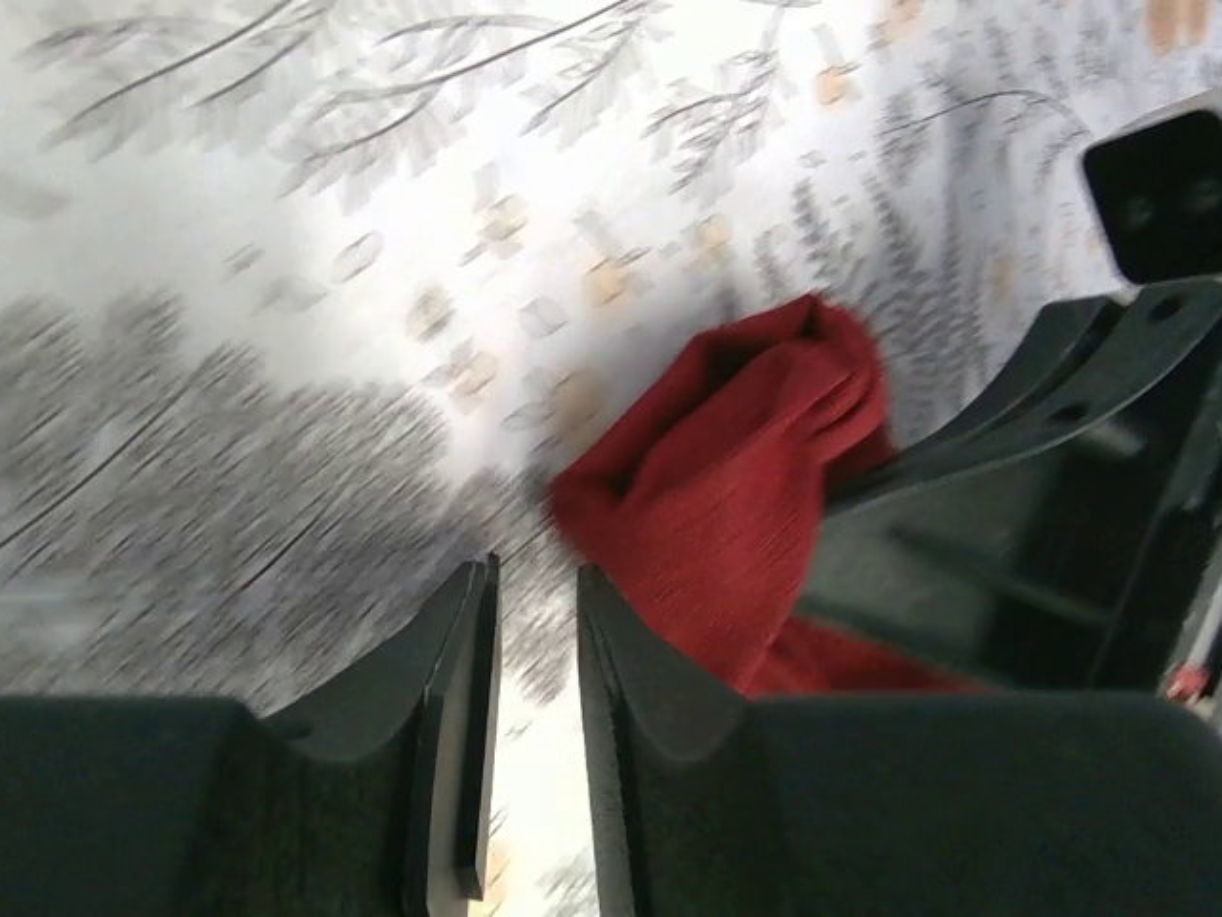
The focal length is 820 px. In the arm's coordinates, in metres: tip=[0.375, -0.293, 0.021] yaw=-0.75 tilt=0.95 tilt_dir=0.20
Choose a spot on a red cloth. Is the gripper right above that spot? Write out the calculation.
Red cloth: at (690, 501)
Spot straight below the gripper: (504, 561)
Offset right in the picture ≈ 0.024 m
Offset up in the picture ≈ 0.013 m
Picture right, in the arm's axes = (cos(yaw), sin(yaw)) = (cos(-0.75), sin(-0.75)) = (0.732, -0.682)
Picture up, in the arm's axes = (-sin(yaw), cos(yaw)) = (0.682, 0.732)
Move = offset right × picture right + offset up × picture up = 0.024 × (0.732, -0.682) + 0.013 × (0.682, 0.732) = (0.026, -0.007) m
Goal = tip + move = (0.375, -0.293) + (0.026, -0.007) = (0.401, -0.300) m
Distance to move = √(0.026² + (-0.007)²) = 0.027 m
Lined up (within 0.02 m)? 0.027 ≥ 0.02, so no
